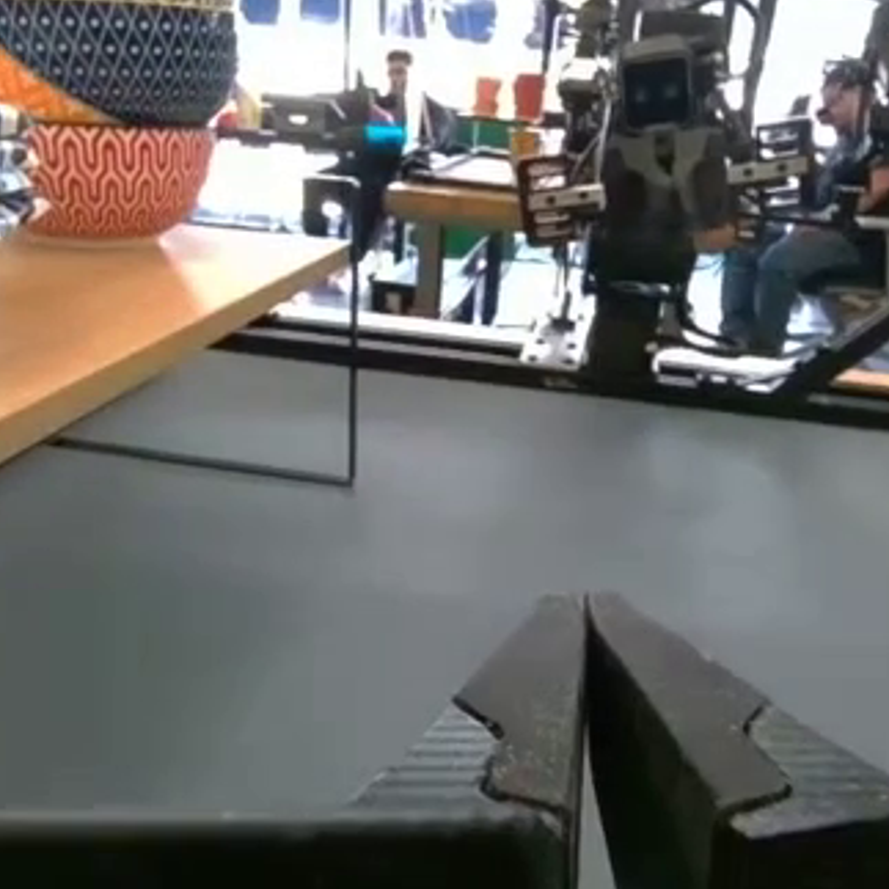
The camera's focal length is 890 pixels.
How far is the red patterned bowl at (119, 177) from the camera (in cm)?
41.3
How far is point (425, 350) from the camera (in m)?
0.786
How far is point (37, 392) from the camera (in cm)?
24.4
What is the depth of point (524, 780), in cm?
6.2
